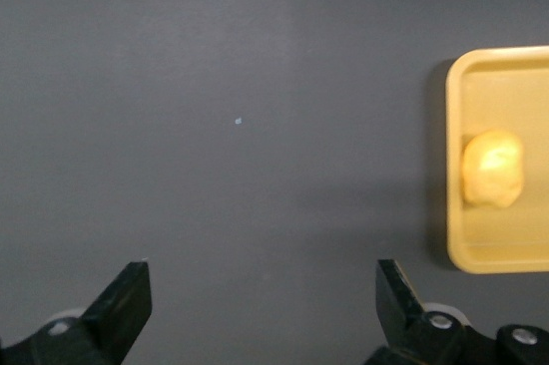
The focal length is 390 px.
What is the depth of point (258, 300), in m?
0.50
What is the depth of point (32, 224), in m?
0.50
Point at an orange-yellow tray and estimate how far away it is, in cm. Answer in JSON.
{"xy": [541, 93], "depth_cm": 46.3}
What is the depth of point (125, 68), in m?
0.48
